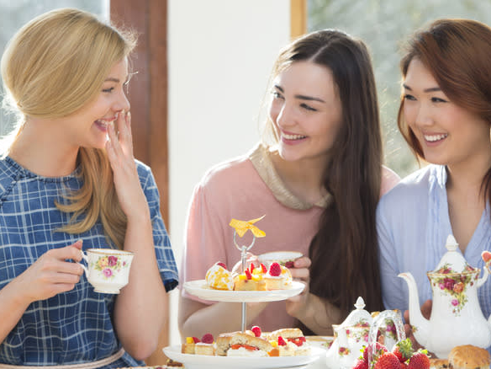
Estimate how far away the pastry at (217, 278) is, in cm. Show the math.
Opposite edges: (205, 277), (233, 277)
Real size ≈ 4.7 cm
Apparent size = 233 - 205 = 28 px
Focal length ≈ 1730 px
Depth = focal length · real size / apparent size = 1730 · 4.7 / 28 = 290.4 cm
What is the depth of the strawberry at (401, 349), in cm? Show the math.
Opposite edges: (393, 353), (409, 339)
Real size ≈ 3.4 cm
Apparent size = √((409 - 393)² + (353 - 339)²) = 21 px
Depth = focal length · real size / apparent size = 1730 · 3.4 / 21 = 280.1 cm
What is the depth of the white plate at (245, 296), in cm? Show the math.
Opposite edges: (184, 291), (302, 291)
Real size ≈ 19.1 cm
Apparent size = 302 - 184 = 118 px
Depth = focal length · real size / apparent size = 1730 · 19.1 / 118 = 280.0 cm
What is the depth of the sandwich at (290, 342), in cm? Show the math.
Opposite edges: (267, 339), (305, 336)
Real size ≈ 6.2 cm
Apparent size = √((305 - 267)² + (339 - 336)²) = 38 px
Depth = focal length · real size / apparent size = 1730 · 6.2 / 38 = 282.3 cm
